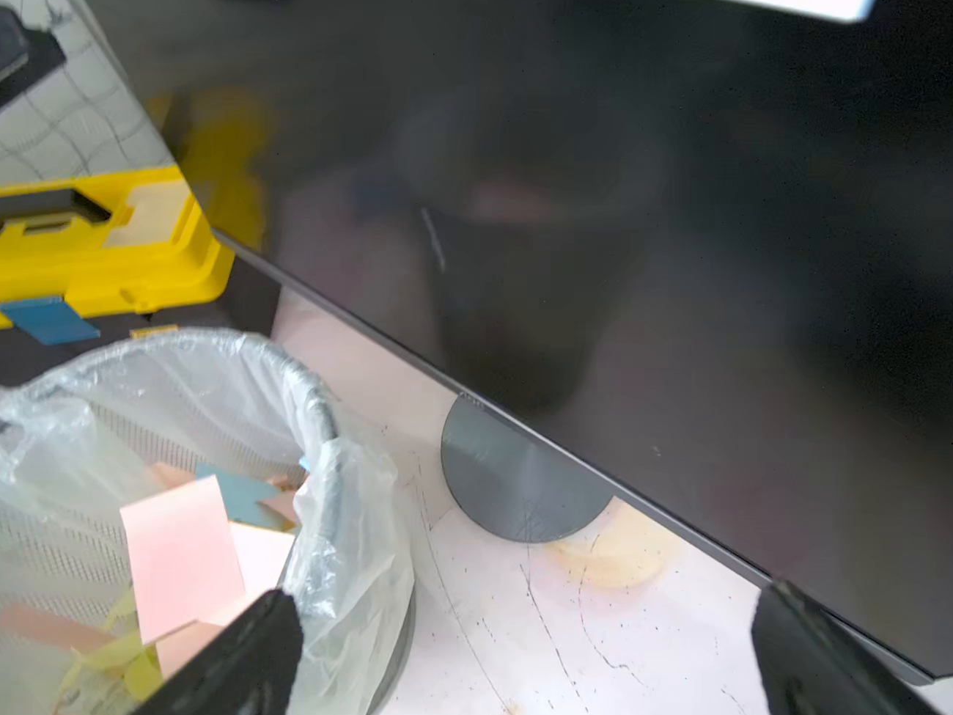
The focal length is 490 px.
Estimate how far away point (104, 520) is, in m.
0.333
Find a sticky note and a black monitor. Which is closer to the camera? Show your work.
Sticky note: at (187, 578), depth: about 29.1 cm
Black monitor: at (822, 254), depth: about 15.3 cm
Depths: 15.3 < 29.1
Closer: black monitor
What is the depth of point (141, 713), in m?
0.064
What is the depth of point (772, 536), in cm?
26.5
